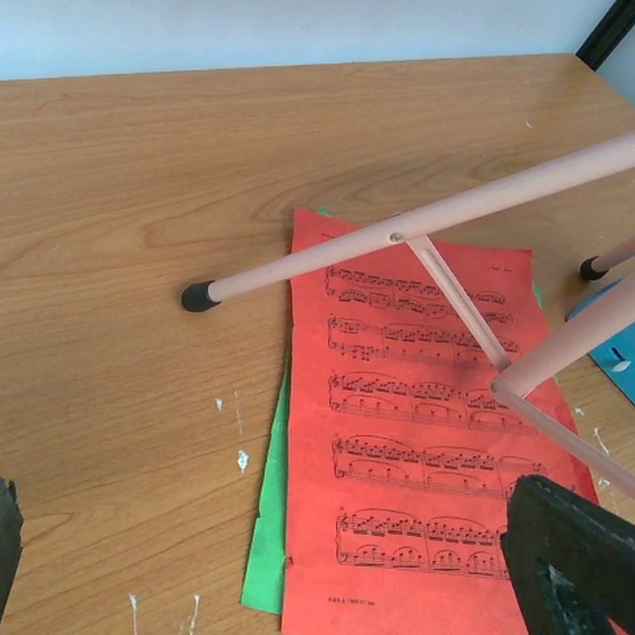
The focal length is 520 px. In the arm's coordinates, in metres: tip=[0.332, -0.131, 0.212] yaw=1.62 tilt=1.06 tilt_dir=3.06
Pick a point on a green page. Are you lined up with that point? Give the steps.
Green page: pixel (265, 568)
Spot straight below the gripper: (170, 617)
Gap right in the image ≈ 0.048 m
Gap up in the image ≈ 0.024 m
Image right, in the arm's axes = (cos(yaw), sin(yaw)) = (cos(1.62), sin(1.62)) = (-0.049, 0.999)
Image up, in the arm's axes = (-sin(yaw), cos(yaw)) = (-0.999, -0.049)
Move = gap right × image right + gap up × image up = 0.048 × (-0.049, 0.999) + 0.024 × (-0.999, -0.049) = (-0.026, 0.047) m
New position = tip + move = (0.332, -0.131) + (-0.026, 0.047) = (0.306, -0.084) m
Length of the move = √((-0.026)² + 0.047²) = 0.054 m
Lined up (within 0.02 m)? 0.054 ≥ 0.02, so no
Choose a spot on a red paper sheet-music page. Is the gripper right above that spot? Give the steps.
Red paper sheet-music page: pixel (409, 457)
Spot straight below the gripper: (170, 617)
Gap right in the image ≈ 0.144 m
Gap up in the image ≈ 0.092 m
Image right, in the arm's axes = (cos(yaw), sin(yaw)) = (cos(1.62), sin(1.62)) = (-0.049, 0.999)
Image up, in the arm's axes = (-sin(yaw), cos(yaw)) = (-0.999, -0.049)
Move = gap right × image right + gap up × image up = 0.144 × (-0.049, 0.999) + 0.092 × (-0.999, -0.049) = (-0.099, 0.139) m
New position = tip + move = (0.332, -0.131) + (-0.099, 0.139) = (0.233, 0.008) m
Length of the move = √((-0.099)² + 0.139²) = 0.171 m
Lined up (within 0.02 m)? 0.171 ≥ 0.02, so no
